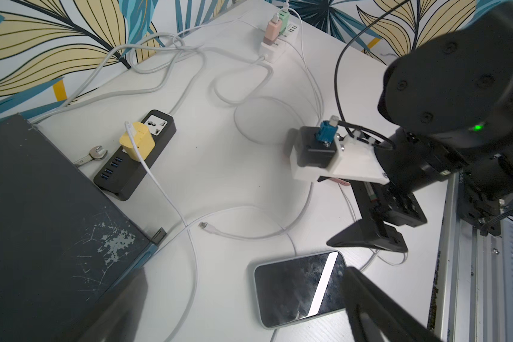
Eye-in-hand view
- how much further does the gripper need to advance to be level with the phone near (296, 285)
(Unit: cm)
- 12.2 cm
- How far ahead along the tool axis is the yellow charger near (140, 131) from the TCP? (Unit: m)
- 0.231 m
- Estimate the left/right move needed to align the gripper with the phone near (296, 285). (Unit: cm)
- 7.7 cm right
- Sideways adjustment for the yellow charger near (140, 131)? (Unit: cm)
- 15.6 cm left
